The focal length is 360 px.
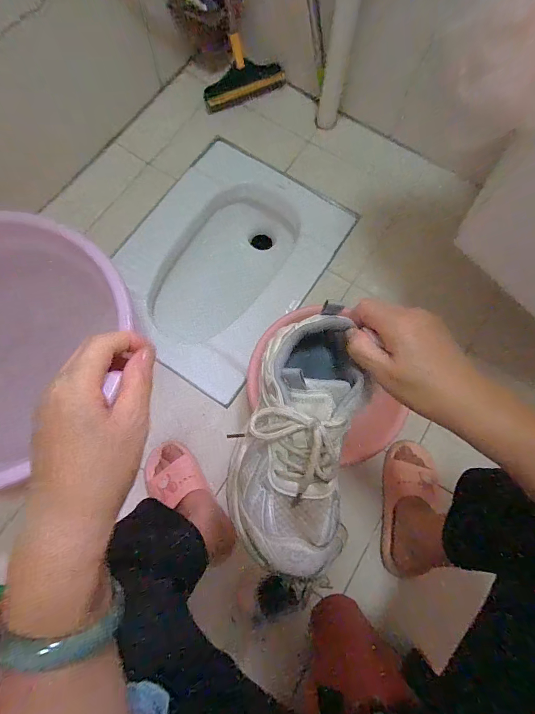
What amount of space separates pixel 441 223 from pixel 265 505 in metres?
0.736

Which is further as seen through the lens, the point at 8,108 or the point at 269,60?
the point at 269,60

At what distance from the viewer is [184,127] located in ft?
2.996

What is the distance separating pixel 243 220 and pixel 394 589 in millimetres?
882

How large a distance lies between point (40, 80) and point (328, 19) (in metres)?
0.589

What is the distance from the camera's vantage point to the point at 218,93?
35.42 inches

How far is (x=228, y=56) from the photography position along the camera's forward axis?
2.812ft

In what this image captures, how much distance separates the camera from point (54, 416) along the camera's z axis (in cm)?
20.5

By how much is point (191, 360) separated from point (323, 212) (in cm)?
47.6

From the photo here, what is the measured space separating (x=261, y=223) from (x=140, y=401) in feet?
2.766

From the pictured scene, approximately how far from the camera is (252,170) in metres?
0.895

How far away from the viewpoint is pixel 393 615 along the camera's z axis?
60.9 centimetres

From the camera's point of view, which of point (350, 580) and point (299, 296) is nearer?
point (350, 580)

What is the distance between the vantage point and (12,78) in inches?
26.37

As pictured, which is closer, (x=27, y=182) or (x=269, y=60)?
(x=27, y=182)

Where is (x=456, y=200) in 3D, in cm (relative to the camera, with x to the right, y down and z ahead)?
(38.9, -32.1, 73.5)

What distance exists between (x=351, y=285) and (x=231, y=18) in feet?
2.164

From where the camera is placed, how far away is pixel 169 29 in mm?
799

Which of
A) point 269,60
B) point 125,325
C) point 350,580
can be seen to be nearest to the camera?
point 125,325

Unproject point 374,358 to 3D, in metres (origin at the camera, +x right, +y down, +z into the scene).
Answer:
(0.083, 0.001, 0.280)

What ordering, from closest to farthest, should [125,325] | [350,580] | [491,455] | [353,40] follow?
[491,455]
[125,325]
[350,580]
[353,40]

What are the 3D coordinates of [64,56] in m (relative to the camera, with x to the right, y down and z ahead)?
(-0.408, -0.606, 0.720)

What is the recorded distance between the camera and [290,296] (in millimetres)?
859
